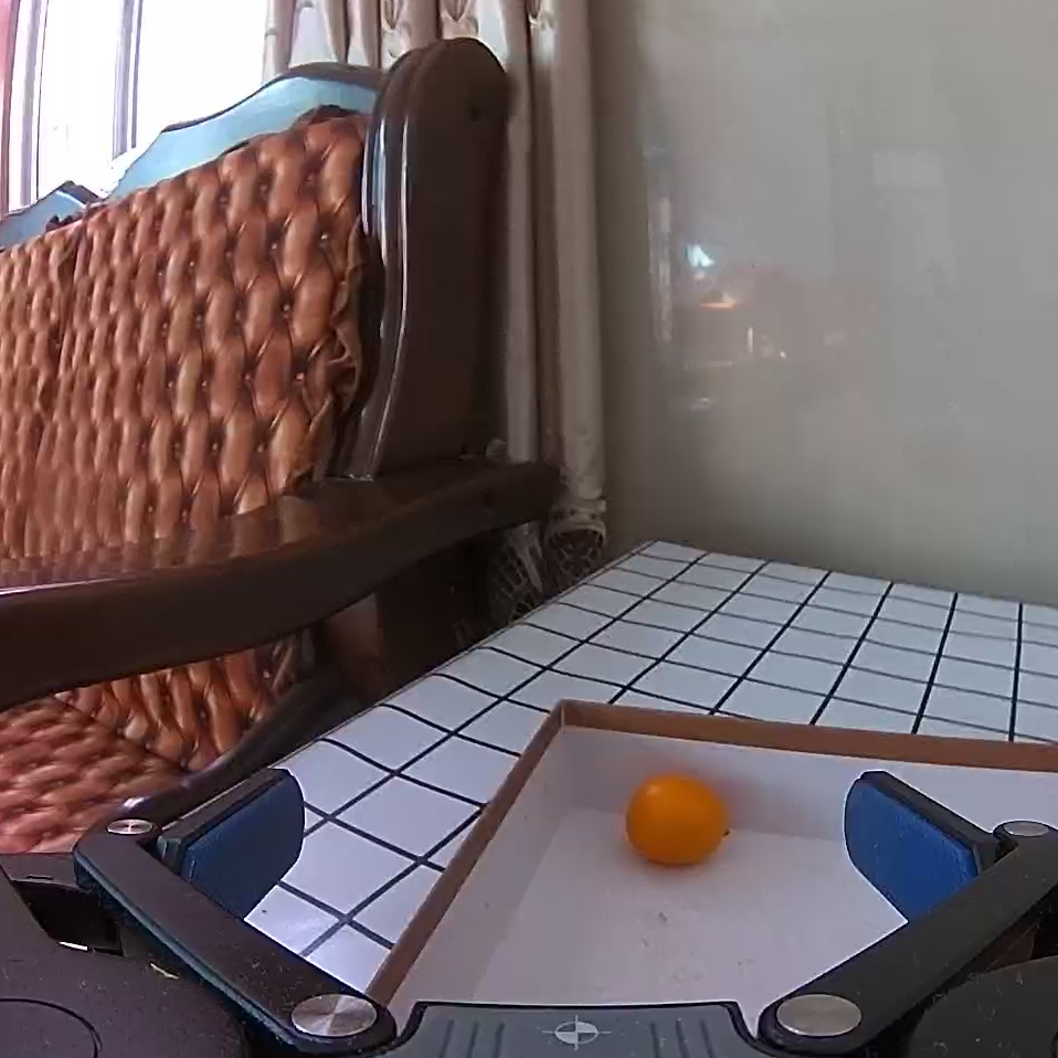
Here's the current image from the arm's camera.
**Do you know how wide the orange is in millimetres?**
36 mm

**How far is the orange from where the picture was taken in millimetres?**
267 mm

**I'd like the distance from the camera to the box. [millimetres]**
266 mm

